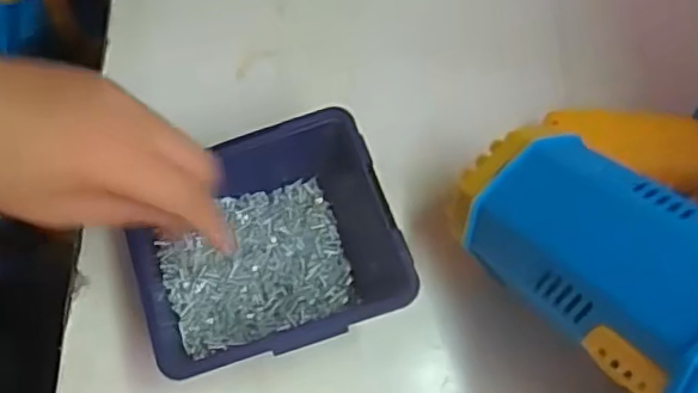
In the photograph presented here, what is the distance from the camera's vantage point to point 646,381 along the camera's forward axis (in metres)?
0.271

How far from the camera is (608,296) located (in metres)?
0.289

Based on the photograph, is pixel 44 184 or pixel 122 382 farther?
pixel 122 382

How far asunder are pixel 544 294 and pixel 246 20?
0.839 ft

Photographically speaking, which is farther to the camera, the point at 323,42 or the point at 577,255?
the point at 323,42

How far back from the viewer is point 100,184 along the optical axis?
0.262 metres

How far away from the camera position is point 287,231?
0.377 m

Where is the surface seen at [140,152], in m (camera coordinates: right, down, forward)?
(-0.080, -0.017, 0.265)

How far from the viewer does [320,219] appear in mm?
380

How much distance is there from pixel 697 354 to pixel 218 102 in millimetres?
285

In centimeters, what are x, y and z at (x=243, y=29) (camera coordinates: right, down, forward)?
(-6.8, -10.6, 45.1)

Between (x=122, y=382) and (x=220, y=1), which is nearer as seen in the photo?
(x=122, y=382)

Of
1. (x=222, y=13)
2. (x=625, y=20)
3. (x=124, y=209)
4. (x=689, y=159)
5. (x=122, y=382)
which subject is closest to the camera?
(x=124, y=209)

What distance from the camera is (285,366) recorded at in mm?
356

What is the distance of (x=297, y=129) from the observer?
363 millimetres

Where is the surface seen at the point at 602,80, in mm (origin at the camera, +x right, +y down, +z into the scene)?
(169, -77, 509)

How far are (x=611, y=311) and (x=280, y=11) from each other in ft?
0.917

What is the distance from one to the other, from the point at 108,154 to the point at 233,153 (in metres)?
0.108

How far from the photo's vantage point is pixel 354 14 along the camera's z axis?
1.513 feet

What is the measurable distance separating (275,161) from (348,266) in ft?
0.222

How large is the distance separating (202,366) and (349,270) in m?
0.098

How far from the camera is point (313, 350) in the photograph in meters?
0.362

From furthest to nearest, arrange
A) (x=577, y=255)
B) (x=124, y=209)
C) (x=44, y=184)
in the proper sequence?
1. (x=577, y=255)
2. (x=124, y=209)
3. (x=44, y=184)
